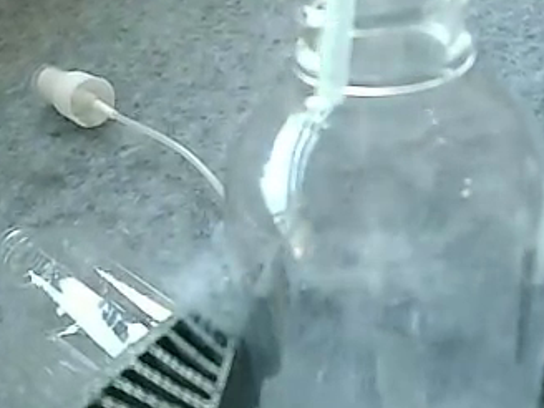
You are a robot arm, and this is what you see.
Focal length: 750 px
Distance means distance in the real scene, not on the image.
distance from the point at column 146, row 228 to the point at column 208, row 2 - 155 mm.
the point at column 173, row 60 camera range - 362 mm.
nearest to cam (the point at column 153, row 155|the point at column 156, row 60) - The point at column 153, row 155.
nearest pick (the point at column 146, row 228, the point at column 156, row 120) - The point at column 146, row 228.
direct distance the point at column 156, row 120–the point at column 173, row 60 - 44 mm.
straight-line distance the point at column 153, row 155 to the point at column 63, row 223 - 45 mm.
